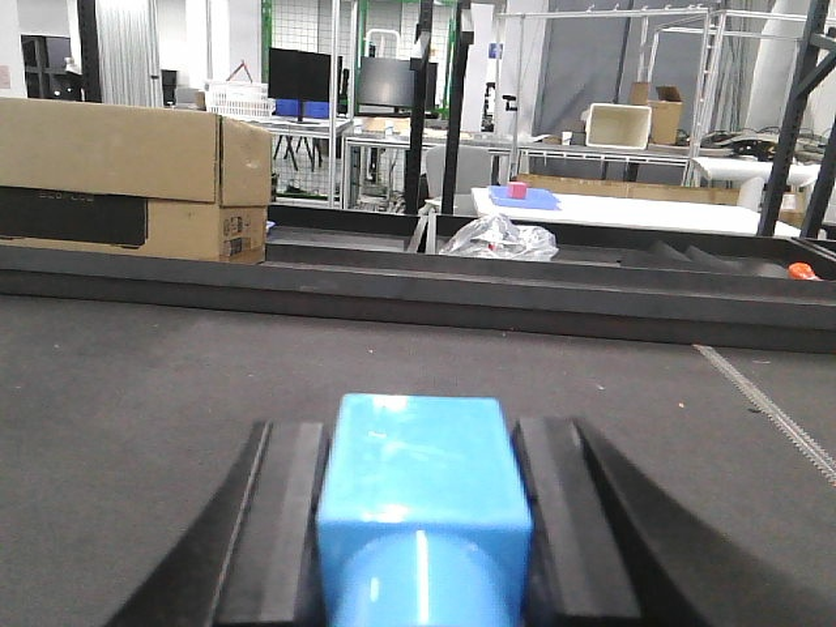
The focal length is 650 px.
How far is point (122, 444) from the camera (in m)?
0.638
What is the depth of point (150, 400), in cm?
72.4
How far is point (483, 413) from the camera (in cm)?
11.1
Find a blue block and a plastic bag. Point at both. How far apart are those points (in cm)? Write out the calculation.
Blue block: pixel (425, 519), depth ≈ 8.6 cm
Plastic bag: pixel (491, 235), depth ≈ 169.6 cm
Difference in the image plane ≈ 26.6 cm
Depth difference = 169.6 − 8.6 = 161.0 cm
Total distance = √(difference in the image plane² + depth difference²) = √(26.6² + 161.0²) = 163.2 cm
